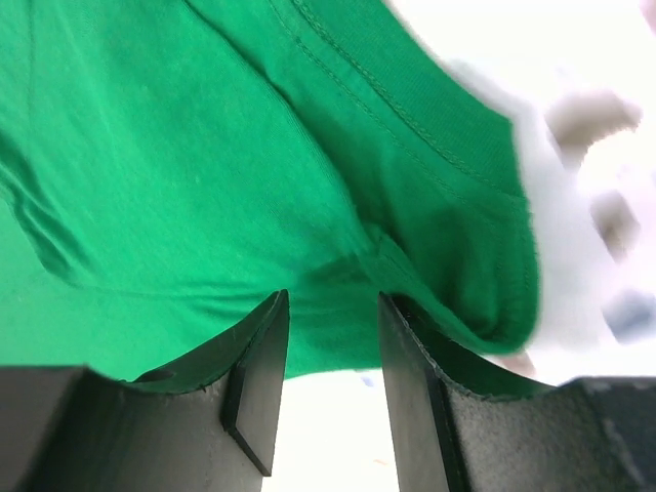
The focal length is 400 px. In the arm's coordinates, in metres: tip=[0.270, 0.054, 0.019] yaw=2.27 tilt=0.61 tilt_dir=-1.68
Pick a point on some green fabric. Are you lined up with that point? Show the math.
Green fabric: at (208, 156)
Spot straight below the gripper: (343, 288)
Error right in the image: about -0.056 m
Error up in the image: about 0.047 m
Image right, in the arm's axes = (cos(yaw), sin(yaw)) = (cos(2.27), sin(2.27)) = (-0.644, 0.765)
Image up, in the arm's axes = (-sin(yaw), cos(yaw)) = (-0.765, -0.644)
Move = error right * image right + error up * image up = -0.056 * (-0.644, 0.765) + 0.047 * (-0.765, -0.644) = (0.000, -0.073) m
Target = tip + move = (0.270, 0.054) + (0.000, -0.073) = (0.270, -0.019) m
Distance to move = sqrt(0.000^2 + (-0.073)^2) = 0.073 m
Lined up (within 0.02 m)? 0.073 >= 0.02, so no
